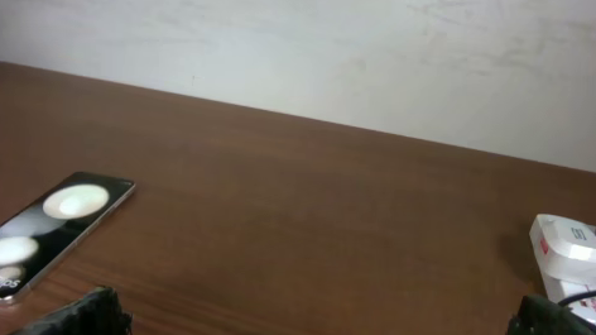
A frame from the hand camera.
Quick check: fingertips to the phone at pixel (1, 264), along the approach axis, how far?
That'd be 7.1 in.

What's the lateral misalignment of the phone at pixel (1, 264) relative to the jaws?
Looks like 9.8 in to the left.

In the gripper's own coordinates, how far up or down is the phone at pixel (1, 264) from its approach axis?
You'd move 5.3 in down.

